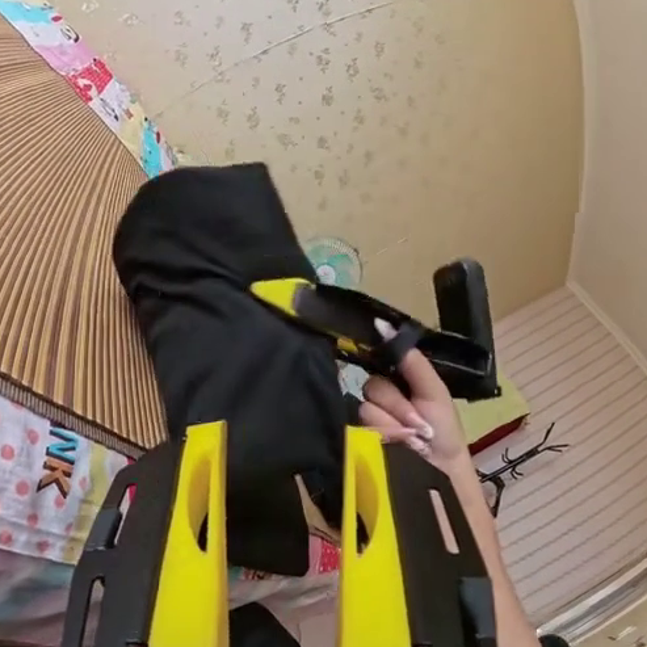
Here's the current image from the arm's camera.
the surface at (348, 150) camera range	2.06m
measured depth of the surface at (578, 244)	3.12m
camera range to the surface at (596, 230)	2.80m
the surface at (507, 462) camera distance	2.57m
